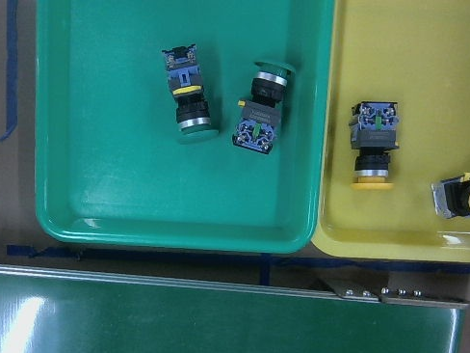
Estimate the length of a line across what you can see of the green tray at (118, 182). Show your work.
Real size ≈ 25.0 cm
Edge pixels: (36, 123), (323, 126)
Size in the image = √((323 − 36)² + (126 − 123)²) = 287 px
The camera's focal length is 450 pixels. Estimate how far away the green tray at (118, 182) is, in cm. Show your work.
Distance = focal length × real size ÷ size in the image = 450 × 25.0 ÷ 287 = 39.2 cm
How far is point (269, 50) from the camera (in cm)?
40.8
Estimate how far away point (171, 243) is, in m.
0.403
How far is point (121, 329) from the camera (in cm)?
37.0
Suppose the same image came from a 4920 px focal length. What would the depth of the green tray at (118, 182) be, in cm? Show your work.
Distance = focal length × real size ÷ size in the image = 4920 × 25.0 ÷ 287 = 428.6 cm
